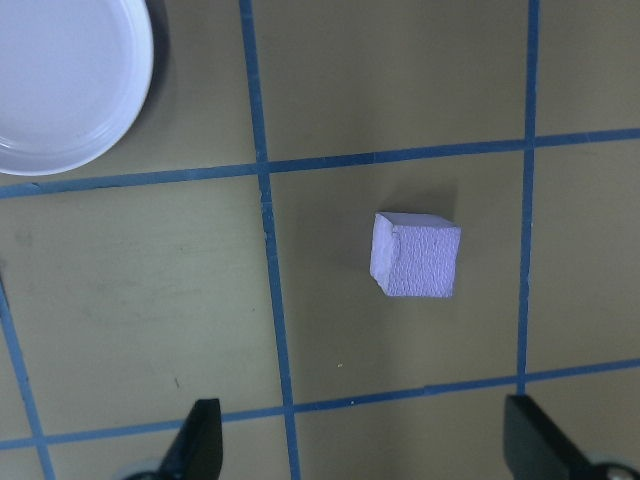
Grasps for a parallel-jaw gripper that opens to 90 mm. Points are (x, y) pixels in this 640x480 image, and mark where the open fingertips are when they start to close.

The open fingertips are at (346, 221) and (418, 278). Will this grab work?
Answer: No

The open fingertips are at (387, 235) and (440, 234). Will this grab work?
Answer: No

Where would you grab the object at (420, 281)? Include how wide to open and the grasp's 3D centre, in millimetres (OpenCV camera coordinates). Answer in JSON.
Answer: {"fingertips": [[402, 202], [410, 299]], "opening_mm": 86, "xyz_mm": [69, 13, 393]}

